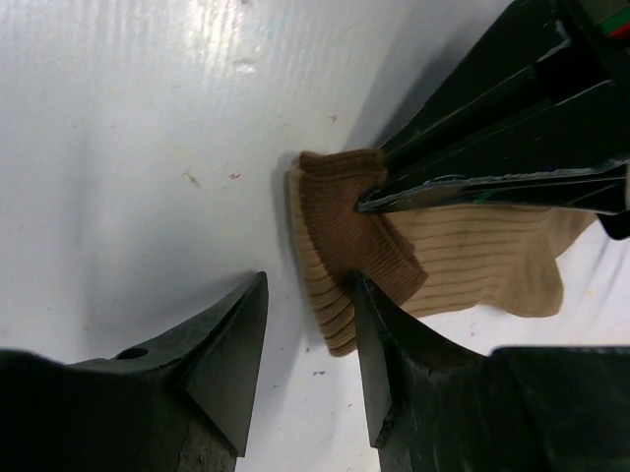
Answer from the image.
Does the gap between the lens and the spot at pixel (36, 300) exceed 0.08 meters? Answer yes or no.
yes
